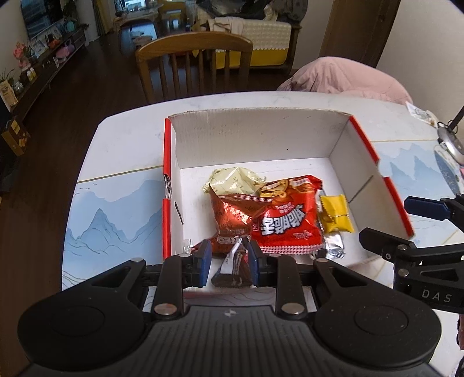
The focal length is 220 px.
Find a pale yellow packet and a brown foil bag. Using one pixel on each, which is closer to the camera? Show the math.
Pale yellow packet: at (232, 180), depth ≈ 28.1 cm
Brown foil bag: at (232, 215), depth ≈ 24.4 cm
Compare the depths: 24.4 < 28.1
Closer: brown foil bag
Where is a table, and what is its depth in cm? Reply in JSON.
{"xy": [116, 186], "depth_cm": 32.5}
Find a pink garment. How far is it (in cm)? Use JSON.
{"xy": [345, 78], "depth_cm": 62.7}
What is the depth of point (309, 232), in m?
0.24
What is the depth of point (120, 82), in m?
1.83
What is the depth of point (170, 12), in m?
2.93
